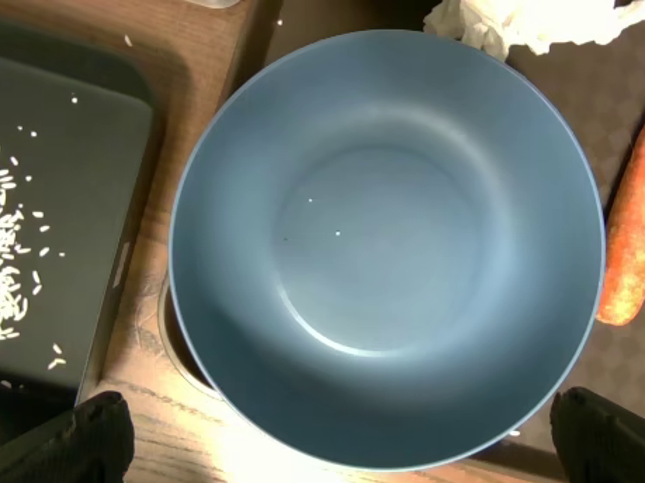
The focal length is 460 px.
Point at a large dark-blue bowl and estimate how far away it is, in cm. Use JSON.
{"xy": [387, 230], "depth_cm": 25.2}
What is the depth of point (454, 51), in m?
0.211
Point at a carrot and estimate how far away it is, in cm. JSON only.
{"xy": [637, 212], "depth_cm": 24.4}
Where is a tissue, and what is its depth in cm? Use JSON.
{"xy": [493, 25], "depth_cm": 23.4}
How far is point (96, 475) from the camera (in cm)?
8.3
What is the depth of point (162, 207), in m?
0.243
